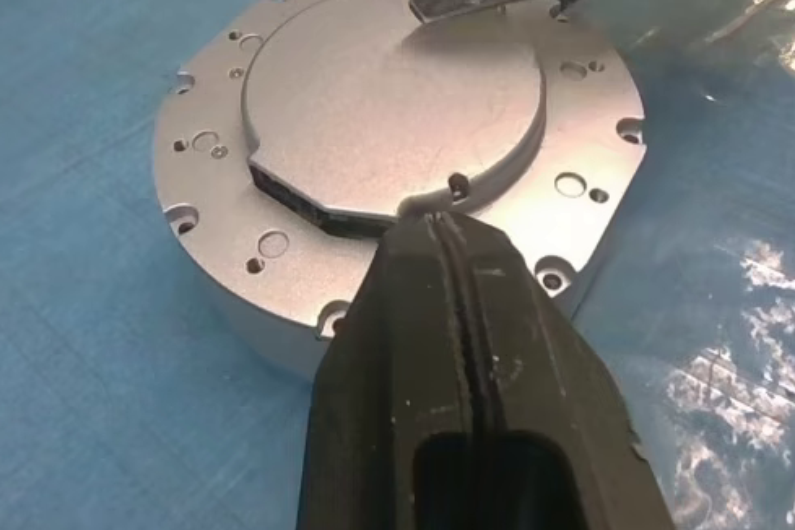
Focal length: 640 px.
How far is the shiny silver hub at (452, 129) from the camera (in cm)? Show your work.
Real size: about 9.4 cm
Edges: (170, 222), (626, 73)
Size in the image = sqrt((626 - 170)^2 + (222 - 73)^2) = 480 px
Depth = focal length * real size / size in the image = 640 * 9.4 / 480 = 12.5 cm
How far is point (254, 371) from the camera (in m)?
0.134
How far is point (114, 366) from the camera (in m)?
0.140
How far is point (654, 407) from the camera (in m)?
0.116
